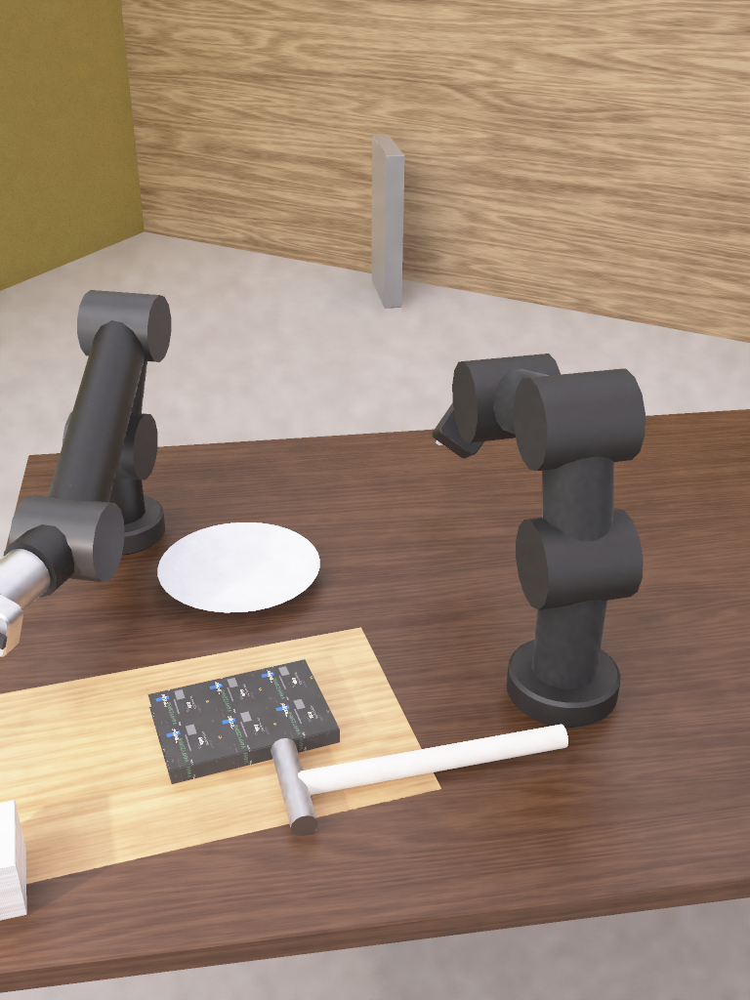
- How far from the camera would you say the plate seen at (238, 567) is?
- Somewhere near 145.4 centimeters.
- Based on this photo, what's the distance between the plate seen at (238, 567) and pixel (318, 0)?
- I'd say 336.2 centimeters.
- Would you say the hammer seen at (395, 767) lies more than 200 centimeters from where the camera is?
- Nope
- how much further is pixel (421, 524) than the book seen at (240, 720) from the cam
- It's 38.3 centimeters farther away.
